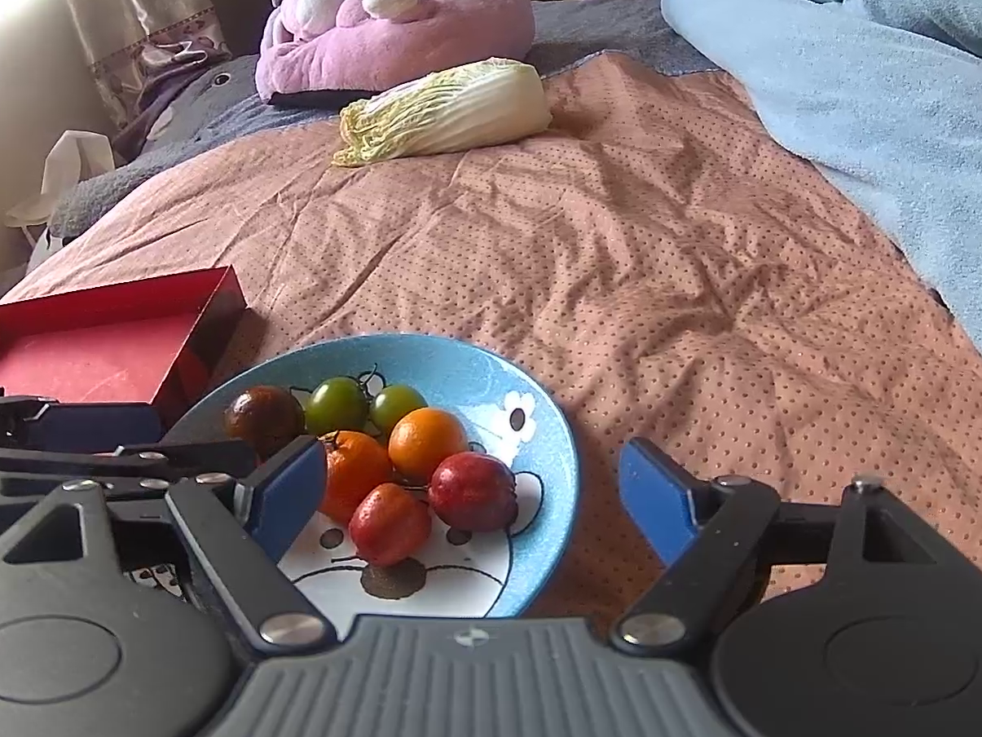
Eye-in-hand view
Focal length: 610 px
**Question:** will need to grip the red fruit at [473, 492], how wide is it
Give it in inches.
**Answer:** 1.4

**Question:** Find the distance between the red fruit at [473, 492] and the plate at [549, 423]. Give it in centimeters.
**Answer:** 4.8

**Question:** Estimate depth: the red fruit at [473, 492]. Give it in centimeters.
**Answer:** 23.1

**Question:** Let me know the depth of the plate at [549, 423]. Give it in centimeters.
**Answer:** 25.8

